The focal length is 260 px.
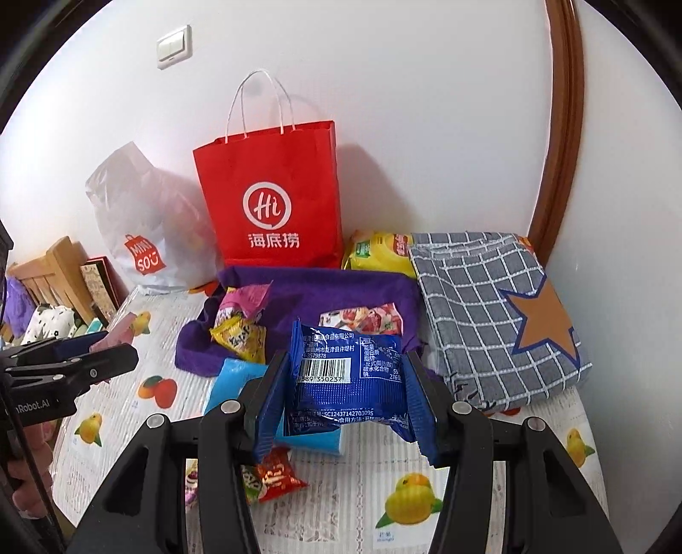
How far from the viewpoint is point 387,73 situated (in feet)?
1.115

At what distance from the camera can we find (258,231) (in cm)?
42.5

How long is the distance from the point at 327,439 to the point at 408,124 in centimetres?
50.0

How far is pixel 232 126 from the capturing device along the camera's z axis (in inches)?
15.79

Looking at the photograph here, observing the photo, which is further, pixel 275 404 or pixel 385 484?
pixel 385 484

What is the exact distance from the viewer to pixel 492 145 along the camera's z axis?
1.340ft

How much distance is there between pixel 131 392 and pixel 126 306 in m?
0.252

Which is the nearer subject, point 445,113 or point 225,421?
point 225,421

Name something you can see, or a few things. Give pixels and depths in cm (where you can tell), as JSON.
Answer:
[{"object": "light blue pack", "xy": [239, 379]}, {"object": "dark blue snack pack", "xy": [348, 377], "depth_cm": 10.1}]

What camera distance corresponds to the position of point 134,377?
1.037 ft

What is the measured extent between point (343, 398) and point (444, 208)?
0.510 m

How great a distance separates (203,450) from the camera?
0.054 m

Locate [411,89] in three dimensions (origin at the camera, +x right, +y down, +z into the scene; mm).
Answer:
(115, -358, 358)

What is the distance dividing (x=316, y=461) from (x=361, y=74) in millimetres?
583

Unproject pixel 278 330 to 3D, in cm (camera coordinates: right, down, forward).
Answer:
(-10.6, 6.2, 39.4)

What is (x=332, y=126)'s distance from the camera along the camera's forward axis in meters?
0.334

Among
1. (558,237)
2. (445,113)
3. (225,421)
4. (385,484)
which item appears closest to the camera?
(225,421)

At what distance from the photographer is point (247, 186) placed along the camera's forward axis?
369 millimetres
